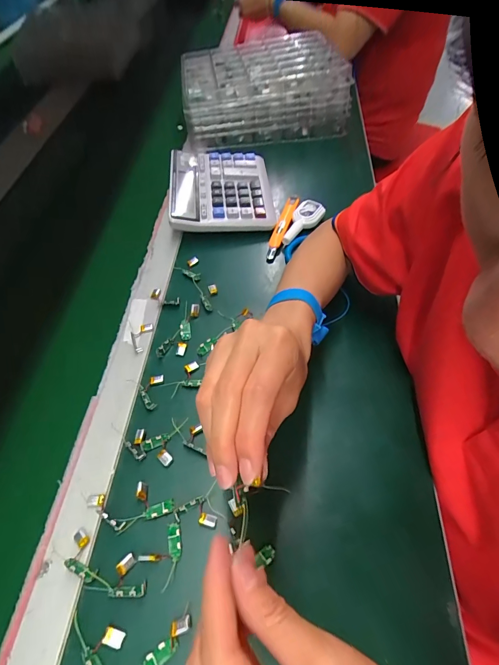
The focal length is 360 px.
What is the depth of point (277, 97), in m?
0.657
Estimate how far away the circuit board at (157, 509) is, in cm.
32.5
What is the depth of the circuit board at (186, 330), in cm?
44.3
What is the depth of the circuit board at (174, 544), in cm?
31.0
